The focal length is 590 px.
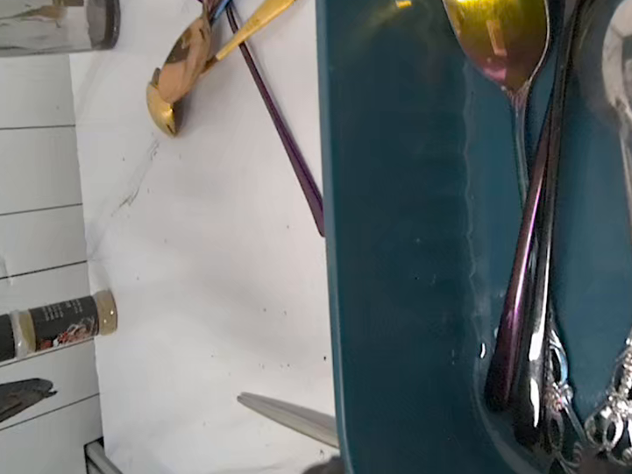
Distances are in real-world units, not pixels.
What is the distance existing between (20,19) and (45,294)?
0.319 meters

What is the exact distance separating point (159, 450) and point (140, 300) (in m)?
0.123

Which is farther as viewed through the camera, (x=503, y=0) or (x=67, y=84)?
(x=67, y=84)

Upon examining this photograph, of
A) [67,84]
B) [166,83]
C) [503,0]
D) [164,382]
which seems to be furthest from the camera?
[67,84]

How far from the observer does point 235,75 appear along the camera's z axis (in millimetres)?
384

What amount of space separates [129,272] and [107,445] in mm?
217

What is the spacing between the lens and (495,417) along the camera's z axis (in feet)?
0.761

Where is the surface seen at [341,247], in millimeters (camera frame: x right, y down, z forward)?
(10, 2, 202)

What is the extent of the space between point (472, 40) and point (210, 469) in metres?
0.399

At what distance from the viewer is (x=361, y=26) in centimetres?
19.5

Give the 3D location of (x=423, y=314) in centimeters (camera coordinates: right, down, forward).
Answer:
(4.1, 2.6, 22.1)

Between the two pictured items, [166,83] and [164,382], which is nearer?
[166,83]

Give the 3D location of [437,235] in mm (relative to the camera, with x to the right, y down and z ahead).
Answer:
(47, -1, 220)

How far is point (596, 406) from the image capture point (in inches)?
7.73

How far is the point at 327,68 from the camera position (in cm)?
19.3

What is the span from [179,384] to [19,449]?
0.984ft

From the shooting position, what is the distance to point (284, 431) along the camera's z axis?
0.397 m

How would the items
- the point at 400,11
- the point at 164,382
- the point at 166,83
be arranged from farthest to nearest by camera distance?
the point at 164,382, the point at 166,83, the point at 400,11

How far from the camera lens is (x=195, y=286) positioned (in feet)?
1.562

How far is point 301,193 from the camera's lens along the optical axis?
342 millimetres

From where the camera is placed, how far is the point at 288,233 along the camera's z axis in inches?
14.14

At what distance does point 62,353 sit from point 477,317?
24.23 inches
